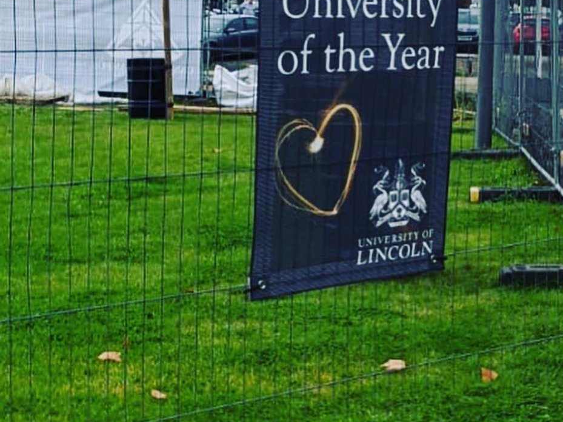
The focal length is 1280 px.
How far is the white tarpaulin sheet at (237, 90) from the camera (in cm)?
407.4
